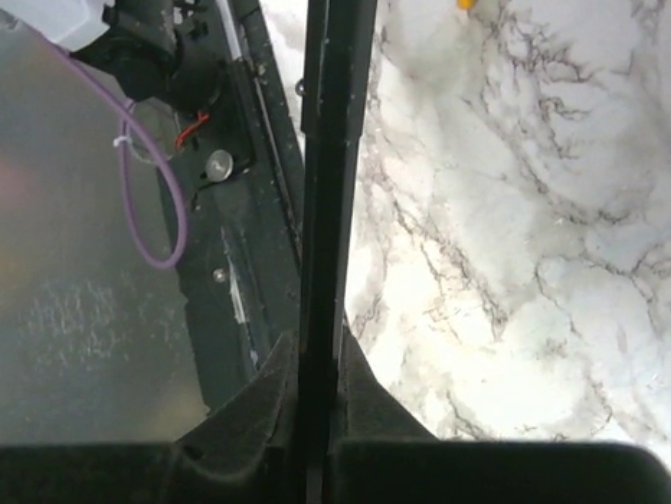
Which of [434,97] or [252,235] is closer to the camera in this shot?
[434,97]

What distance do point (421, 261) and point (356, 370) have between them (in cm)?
32.2

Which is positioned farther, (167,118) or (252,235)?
(167,118)

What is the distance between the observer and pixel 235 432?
0.272ft

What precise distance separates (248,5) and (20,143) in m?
0.336

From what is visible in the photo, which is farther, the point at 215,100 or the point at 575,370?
the point at 215,100

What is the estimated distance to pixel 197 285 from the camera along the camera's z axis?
52.2 centimetres

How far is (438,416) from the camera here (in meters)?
0.403

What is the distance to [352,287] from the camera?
0.452 meters

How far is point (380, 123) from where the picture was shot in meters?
0.462

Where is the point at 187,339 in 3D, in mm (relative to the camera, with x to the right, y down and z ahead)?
(-135, 80, 518)

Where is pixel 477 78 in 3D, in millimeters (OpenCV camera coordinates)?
(108, -131, 430)

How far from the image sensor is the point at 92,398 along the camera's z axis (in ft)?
1.843

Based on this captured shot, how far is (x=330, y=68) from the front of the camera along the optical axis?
0.075 m

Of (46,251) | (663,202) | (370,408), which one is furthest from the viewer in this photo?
(46,251)

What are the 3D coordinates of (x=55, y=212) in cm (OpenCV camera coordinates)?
(-31.1, -4.4, 63.2)

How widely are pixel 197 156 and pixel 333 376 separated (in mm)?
467

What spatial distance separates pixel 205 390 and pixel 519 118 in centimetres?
34.4

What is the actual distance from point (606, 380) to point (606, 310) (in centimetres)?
4.6

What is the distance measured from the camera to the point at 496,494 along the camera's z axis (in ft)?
0.103

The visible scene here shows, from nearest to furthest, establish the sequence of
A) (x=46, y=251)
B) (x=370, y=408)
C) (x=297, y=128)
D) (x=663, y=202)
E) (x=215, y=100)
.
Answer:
1. (x=370, y=408)
2. (x=663, y=202)
3. (x=297, y=128)
4. (x=215, y=100)
5. (x=46, y=251)

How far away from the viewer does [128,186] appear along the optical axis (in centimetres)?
58.3

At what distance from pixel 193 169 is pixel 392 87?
204 mm
